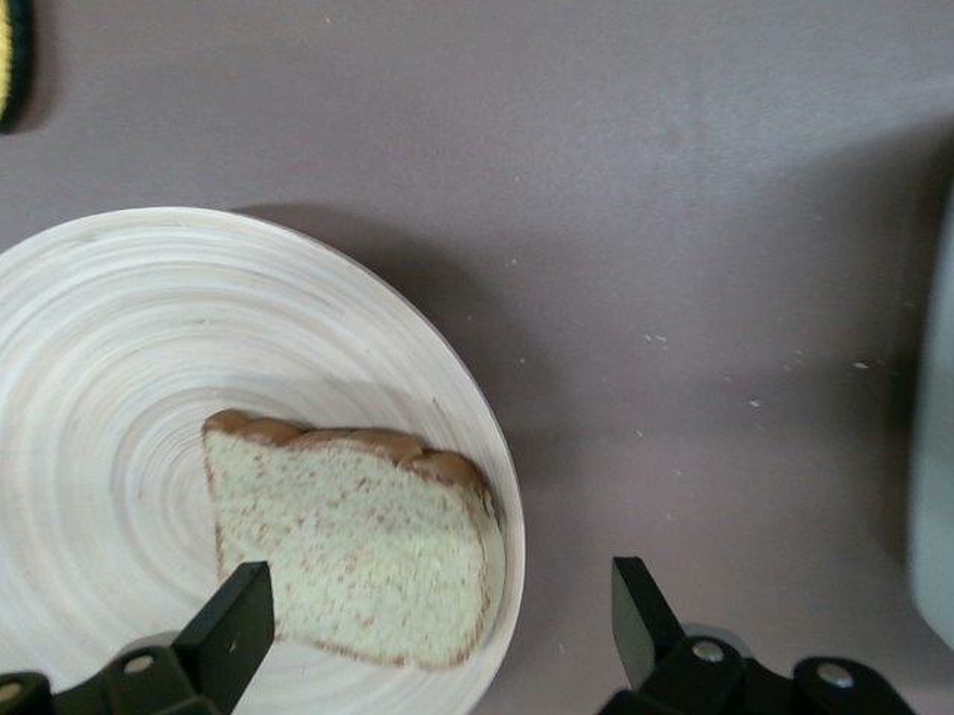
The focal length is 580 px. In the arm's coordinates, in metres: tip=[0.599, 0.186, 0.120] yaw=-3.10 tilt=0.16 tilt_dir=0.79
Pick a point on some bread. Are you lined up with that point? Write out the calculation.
Bread: pixel (376, 532)
Where the gripper would land: (477, 455)
Offset right in the image ≈ -0.046 m
Offset up in the image ≈ -0.039 m
Image right, in the arm's axes = (cos(yaw), sin(yaw)) = (cos(-3.10), sin(-3.10)) = (-0.999, -0.042)
Image up, in the arm's axes = (-sin(yaw), cos(yaw)) = (0.042, -0.999)
Move = offset right · image right + offset up · image up = -0.046 · (-0.999, -0.042) + (-0.039) · (0.042, -0.999) = (0.044, 0.041) m
New position = tip + move = (0.599, 0.186) + (0.044, 0.041) = (0.643, 0.227) m
Length of the move = √(0.044² + 0.041²) = 0.060 m
Lined up (within 0.02 m)? 0.060 ≥ 0.02, so no
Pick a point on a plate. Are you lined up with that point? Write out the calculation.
Plate: pixel (151, 319)
Where the gripper would land: (477, 455)
Offset right in the image ≈ -0.154 m
Offset up in the image ≈ 0.054 m
Image right, in the arm's axes = (cos(yaw), sin(yaw)) = (cos(-3.10), sin(-3.10)) = (-0.999, -0.042)
Image up, in the arm's axes = (-sin(yaw), cos(yaw)) = (0.042, -0.999)
Move = offset right · image right + offset up · image up = -0.154 · (-0.999, -0.042) + 0.054 · (0.042, -0.999) = (0.156, -0.047) m
New position = tip + move = (0.599, 0.186) + (0.156, -0.047) = (0.755, 0.139) m
Length of the move = √(0.156² + (-0.047)²) = 0.163 m
Lined up (within 0.02 m)? 0.163 ≥ 0.02, so no
